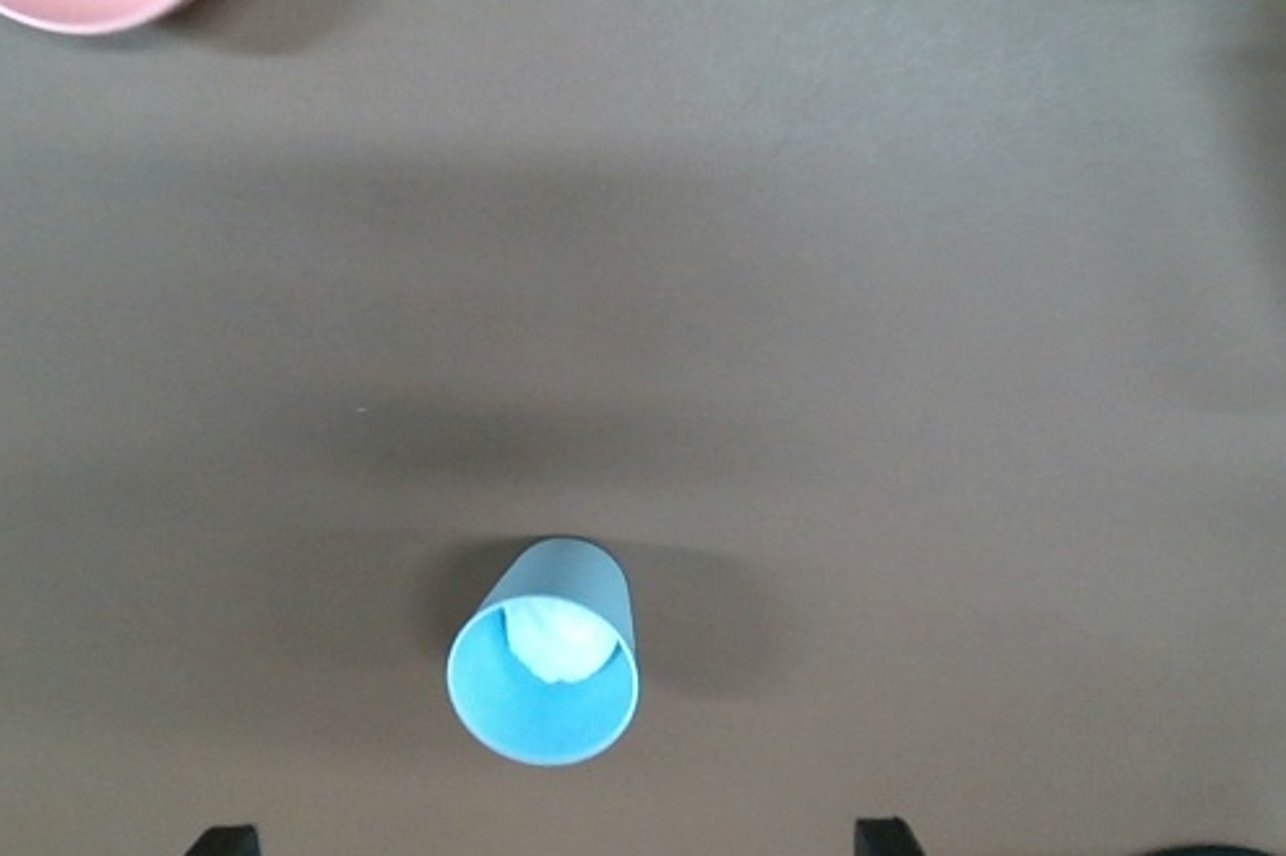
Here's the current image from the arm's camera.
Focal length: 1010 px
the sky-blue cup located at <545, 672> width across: 8 centimetres
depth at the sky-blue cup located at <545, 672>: 45 centimetres
